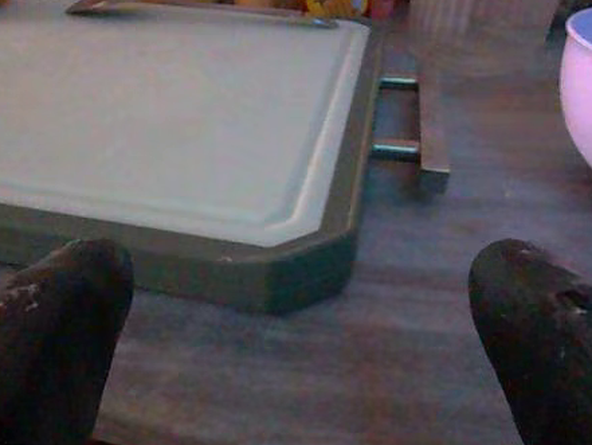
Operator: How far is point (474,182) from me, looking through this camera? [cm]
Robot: Point (474,182) sits 24.4 cm from the camera.
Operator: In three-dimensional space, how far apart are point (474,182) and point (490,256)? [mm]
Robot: Measured in 3D, the distance from point (474,182) to point (490,256) is 152 mm.
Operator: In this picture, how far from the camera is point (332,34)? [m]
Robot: The camera sees point (332,34) at a depth of 0.360 m.
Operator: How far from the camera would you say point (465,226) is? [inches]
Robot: Point (465,226) is at a depth of 8.5 in.
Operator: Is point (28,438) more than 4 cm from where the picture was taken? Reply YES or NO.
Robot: YES
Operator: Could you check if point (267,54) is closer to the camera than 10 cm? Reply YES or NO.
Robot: NO
